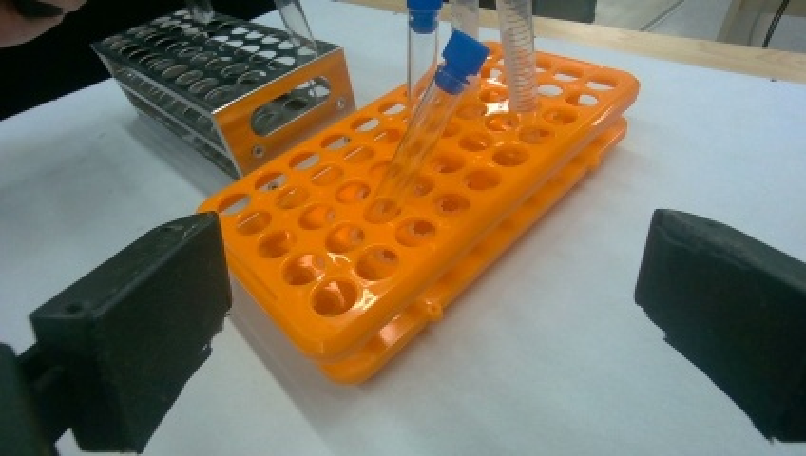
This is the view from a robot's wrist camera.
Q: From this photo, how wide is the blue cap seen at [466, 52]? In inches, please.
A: 0.5 inches.
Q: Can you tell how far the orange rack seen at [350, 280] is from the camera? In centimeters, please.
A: 16.7 centimeters.
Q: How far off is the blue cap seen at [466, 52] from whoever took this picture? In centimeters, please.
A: 15.3 centimeters.
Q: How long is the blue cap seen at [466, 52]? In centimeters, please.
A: 2.0 centimeters.
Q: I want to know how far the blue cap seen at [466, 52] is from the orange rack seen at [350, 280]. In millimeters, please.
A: 98 millimeters.
